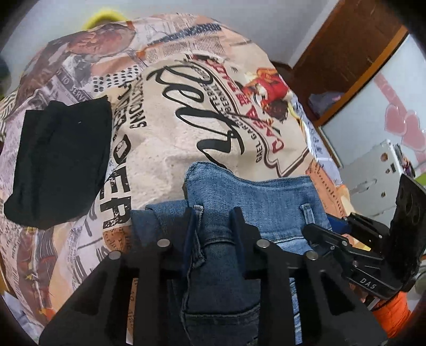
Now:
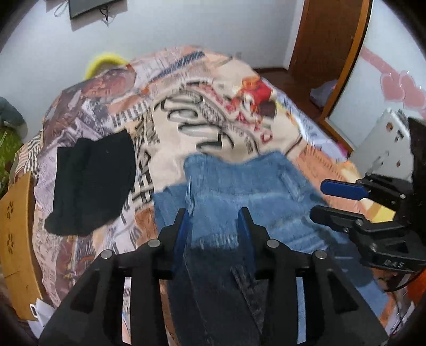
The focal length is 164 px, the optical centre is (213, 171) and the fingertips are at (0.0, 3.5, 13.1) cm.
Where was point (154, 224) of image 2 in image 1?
[128, 248]
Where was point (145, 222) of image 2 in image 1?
[117, 243]
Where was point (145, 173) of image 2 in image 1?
[120, 170]
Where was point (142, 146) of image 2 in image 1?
[122, 127]
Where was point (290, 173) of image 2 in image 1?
[314, 208]
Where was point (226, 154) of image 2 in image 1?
[233, 159]
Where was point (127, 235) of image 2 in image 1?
[92, 250]
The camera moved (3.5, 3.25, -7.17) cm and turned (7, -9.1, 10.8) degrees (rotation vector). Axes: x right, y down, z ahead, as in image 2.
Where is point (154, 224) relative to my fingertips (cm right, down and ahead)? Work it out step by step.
Match in image 1: (128, 248)
Lens distortion: too large to triangulate
Estimated depth ~ 20.0 cm
Right of the camera ~ -7.9 cm
Down from the camera ~ 7.1 cm
Offset = (right, down, depth) - fingertips = (-7.9, 7.1, 20.0) - (0.0, 3.5, 13.1) = (-7.9, 3.6, 6.9) cm
Would the fingertips close on that exact spot? no
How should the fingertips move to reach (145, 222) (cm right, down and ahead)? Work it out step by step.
Match in image 1: (117, 243)
Lens distortion: too large to triangulate
Estimated depth ~ 20.2 cm
Right of the camera ~ -9.2 cm
Down from the camera ~ 6.9 cm
Offset = (right, down, depth) - fingertips = (-9.2, 6.9, 20.2) - (0.0, 3.5, 13.1) = (-9.2, 3.4, 7.1) cm
Would the fingertips close on that exact spot? no
